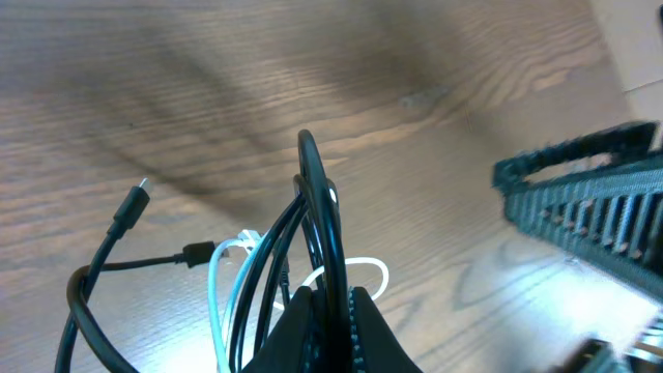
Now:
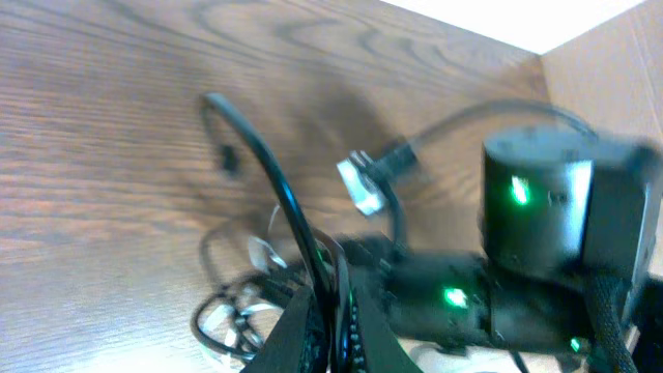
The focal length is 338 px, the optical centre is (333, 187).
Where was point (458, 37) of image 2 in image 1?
out of view
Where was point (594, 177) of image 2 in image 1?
out of view
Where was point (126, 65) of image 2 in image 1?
[56, 46]
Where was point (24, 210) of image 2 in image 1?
[1, 240]
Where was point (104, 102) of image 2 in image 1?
[45, 97]
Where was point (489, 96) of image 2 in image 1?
out of view
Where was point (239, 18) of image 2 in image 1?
out of view
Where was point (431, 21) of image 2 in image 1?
out of view
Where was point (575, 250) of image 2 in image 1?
out of view
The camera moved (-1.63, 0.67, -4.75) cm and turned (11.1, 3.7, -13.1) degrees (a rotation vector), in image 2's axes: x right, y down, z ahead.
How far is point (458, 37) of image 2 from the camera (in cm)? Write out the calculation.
Same point in image 1: out of view, so can't triangulate
Depth ≈ 65.4 cm
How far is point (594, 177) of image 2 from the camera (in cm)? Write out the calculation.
Same point in image 1: out of view, so can't triangulate
Depth ≈ 13.1 cm
